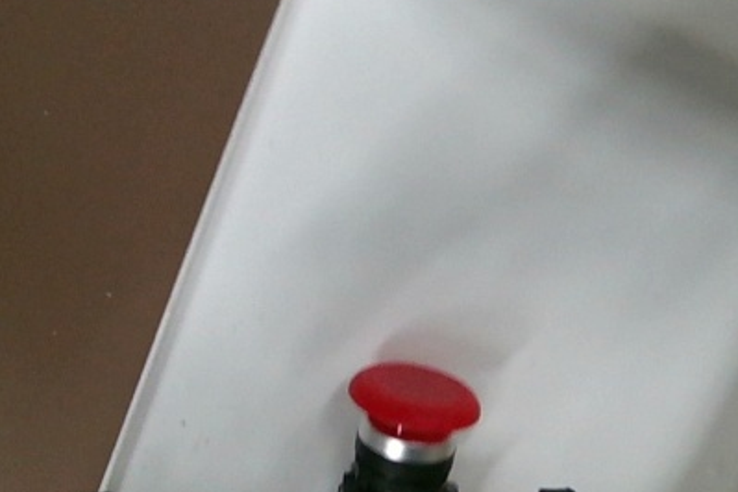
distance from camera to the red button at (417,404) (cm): 23.3
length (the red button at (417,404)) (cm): 4.4
